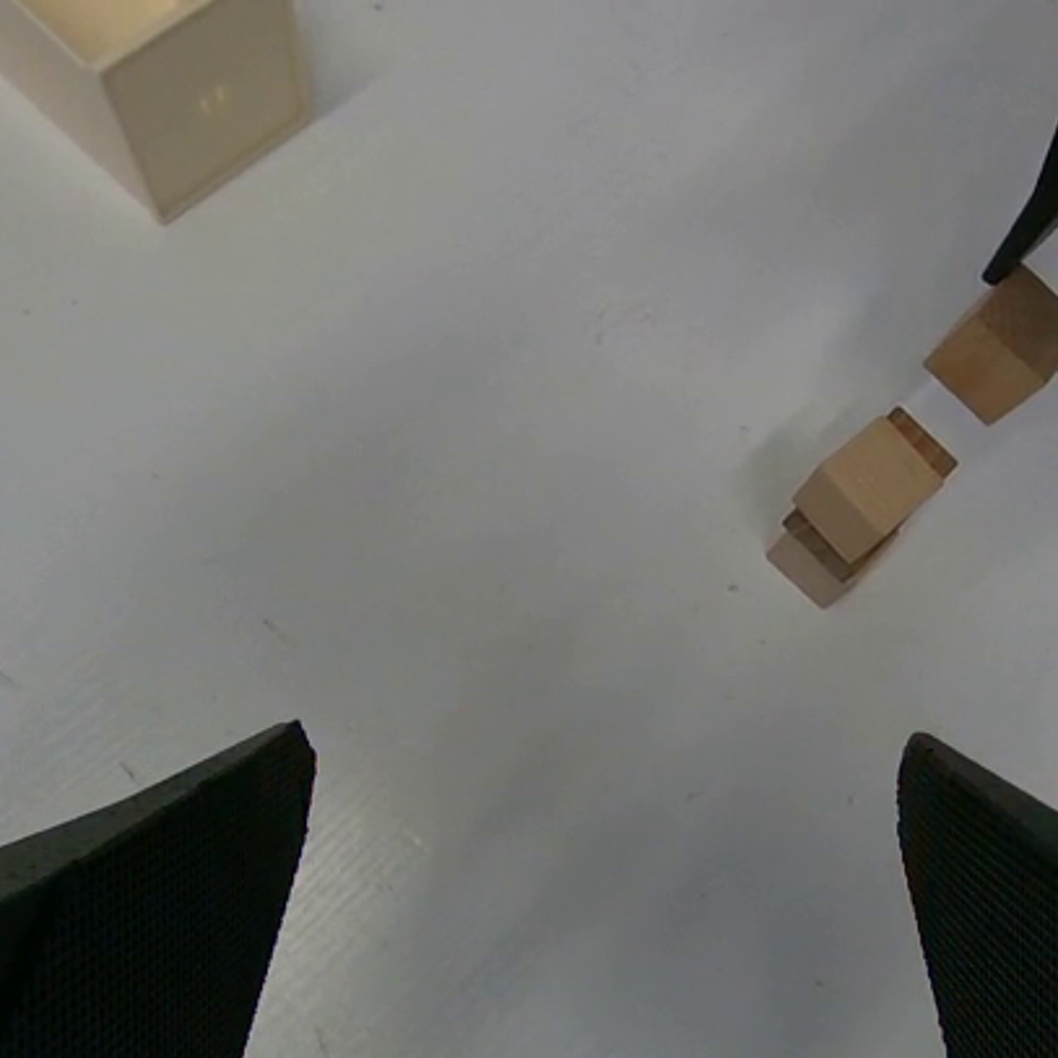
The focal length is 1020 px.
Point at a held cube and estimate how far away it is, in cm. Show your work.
Position in the image: (1002, 352)
Edges: (957, 398), (1056, 299)
Size in pixels = sqrt((1056 - 957)^2 + (398 - 299)^2) = 140 px
Real size: about 4.3 cm
Depth = focal length * real size / size in pixels = 1020 * 4.3 / 140 = 31.3 cm
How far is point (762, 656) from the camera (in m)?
0.373
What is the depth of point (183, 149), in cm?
35.1
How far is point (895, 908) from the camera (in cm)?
35.9
